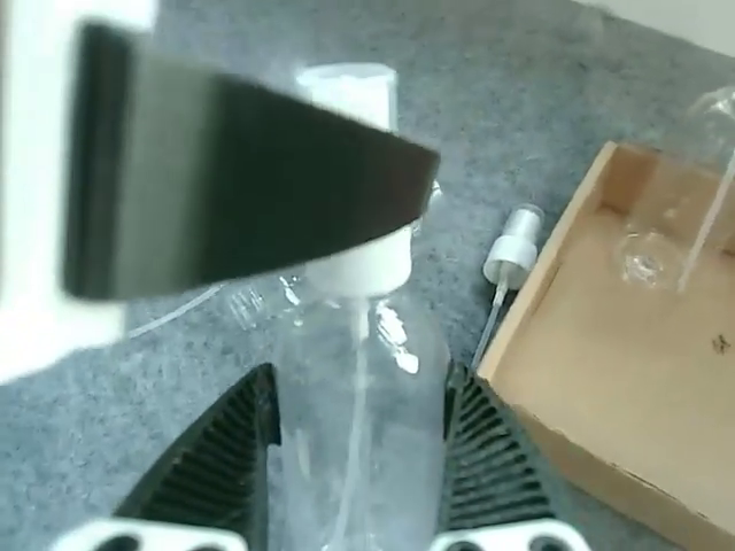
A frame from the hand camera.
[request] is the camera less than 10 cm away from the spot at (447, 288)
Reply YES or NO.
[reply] NO.
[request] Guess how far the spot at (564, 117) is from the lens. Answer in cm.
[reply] About 32.8 cm from the camera.
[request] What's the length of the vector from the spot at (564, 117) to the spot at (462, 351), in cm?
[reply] Best guess: 18.2 cm.
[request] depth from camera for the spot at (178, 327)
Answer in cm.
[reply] The camera is 24.4 cm from the spot at (178, 327).
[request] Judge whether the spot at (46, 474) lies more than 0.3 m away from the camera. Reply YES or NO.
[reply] NO.
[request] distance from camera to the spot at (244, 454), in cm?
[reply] Estimated at 9.4 cm.
